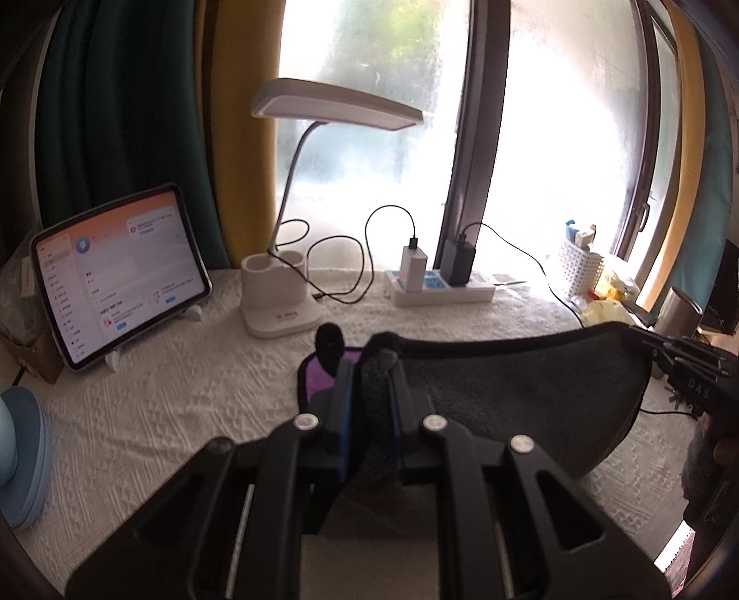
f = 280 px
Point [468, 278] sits 44.5 centimetres from the camera.
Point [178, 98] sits 23.2 centimetres from the camera.
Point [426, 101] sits 46.5 centimetres from the camera.
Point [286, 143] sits 46.4 centimetres from the camera.
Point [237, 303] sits 38.4 centimetres from the camera.
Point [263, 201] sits 37.9 centimetres from the camera.
